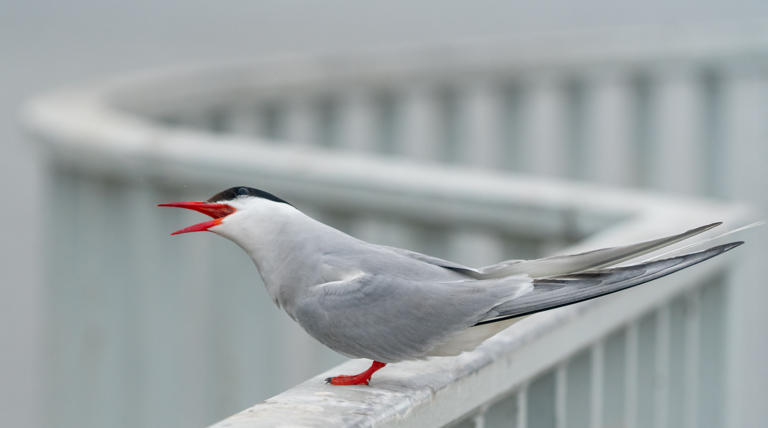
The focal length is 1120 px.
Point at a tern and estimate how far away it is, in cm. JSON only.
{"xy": [411, 283], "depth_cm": 65.6}
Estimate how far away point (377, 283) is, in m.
0.647
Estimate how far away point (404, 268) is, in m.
0.659
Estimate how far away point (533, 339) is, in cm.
88.9
